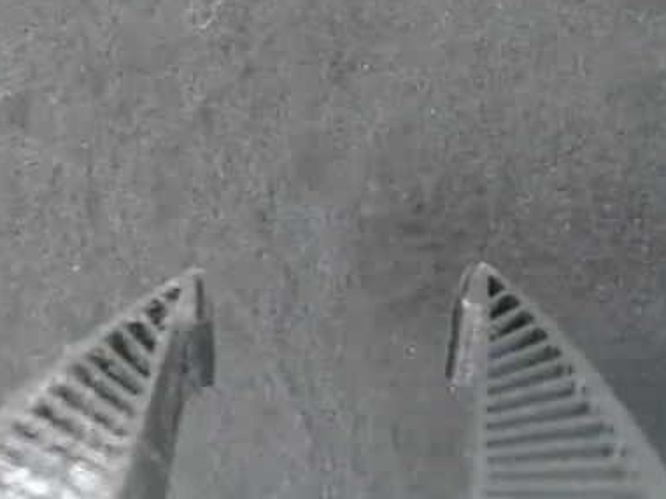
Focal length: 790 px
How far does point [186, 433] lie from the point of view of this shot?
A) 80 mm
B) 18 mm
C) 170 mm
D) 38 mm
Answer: C
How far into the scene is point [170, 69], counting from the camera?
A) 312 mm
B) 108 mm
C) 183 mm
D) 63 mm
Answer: C
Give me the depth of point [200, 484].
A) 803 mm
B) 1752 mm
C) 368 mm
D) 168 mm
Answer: D
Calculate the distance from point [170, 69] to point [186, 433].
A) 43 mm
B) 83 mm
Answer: B
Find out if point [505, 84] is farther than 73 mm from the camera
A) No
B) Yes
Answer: B
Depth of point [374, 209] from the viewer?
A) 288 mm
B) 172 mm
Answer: B
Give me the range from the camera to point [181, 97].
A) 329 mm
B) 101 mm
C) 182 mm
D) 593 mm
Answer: C
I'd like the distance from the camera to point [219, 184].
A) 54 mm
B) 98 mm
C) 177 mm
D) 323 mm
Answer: C
